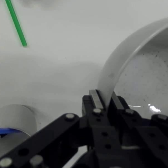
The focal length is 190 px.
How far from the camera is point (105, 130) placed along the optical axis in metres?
0.10

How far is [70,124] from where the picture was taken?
113 millimetres

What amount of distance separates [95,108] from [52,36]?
9.14 inches

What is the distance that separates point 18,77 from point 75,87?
0.11 metres

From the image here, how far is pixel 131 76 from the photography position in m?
0.22

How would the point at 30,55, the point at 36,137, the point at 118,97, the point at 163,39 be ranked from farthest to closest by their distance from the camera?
the point at 30,55, the point at 163,39, the point at 118,97, the point at 36,137

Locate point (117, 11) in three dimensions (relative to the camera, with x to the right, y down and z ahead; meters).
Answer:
(0.058, -0.126, 0.336)

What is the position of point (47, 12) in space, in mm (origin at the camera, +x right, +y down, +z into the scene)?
(-62, -120, 314)

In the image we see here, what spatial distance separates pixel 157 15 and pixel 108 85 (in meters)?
0.26

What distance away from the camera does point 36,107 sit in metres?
0.38

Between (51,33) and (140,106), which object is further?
(51,33)

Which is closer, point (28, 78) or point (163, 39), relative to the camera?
point (163, 39)

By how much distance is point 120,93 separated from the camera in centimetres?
22.6

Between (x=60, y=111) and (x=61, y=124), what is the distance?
28.7 cm

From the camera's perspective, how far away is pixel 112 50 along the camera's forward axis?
1.191 feet

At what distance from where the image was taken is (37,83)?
0.36m

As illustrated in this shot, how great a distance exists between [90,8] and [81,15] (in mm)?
19

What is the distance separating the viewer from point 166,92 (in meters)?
0.23

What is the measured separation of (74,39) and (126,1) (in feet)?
0.36

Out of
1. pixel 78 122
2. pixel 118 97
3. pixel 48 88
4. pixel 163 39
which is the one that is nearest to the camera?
pixel 78 122

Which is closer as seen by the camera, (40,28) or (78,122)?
(78,122)

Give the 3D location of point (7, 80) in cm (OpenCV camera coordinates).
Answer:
(-14.6, -0.6, 34.7)

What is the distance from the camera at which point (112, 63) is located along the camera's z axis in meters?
0.16
